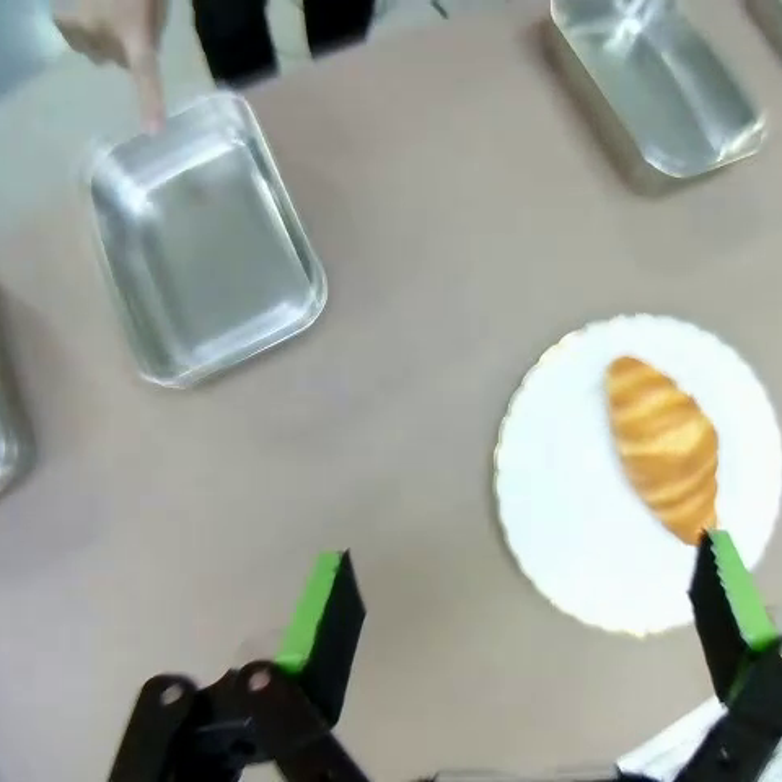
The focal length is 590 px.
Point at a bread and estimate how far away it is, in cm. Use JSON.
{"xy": [662, 445], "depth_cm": 37.1}
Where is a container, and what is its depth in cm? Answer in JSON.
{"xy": [204, 245], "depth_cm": 38.0}
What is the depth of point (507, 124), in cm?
42.6
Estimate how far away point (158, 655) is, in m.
0.351
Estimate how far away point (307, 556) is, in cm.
37.5
